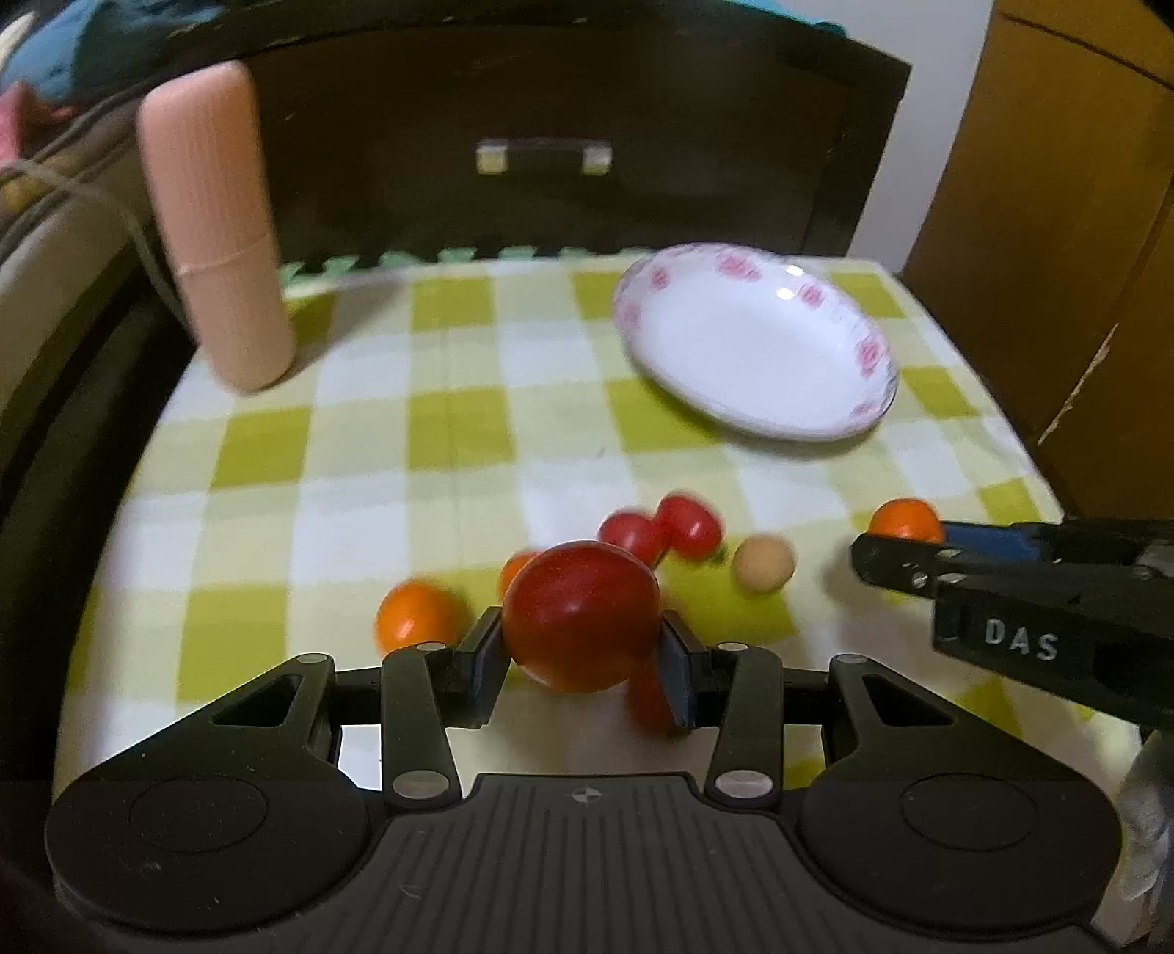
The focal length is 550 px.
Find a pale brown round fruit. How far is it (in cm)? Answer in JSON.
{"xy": [765, 563], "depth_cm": 22.9}
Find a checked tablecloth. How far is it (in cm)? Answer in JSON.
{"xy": [352, 470], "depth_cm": 25.8}
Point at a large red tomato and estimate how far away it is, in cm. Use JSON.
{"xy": [581, 615], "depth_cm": 12.5}
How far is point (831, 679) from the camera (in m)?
0.09
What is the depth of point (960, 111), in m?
0.59
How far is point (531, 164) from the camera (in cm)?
32.3
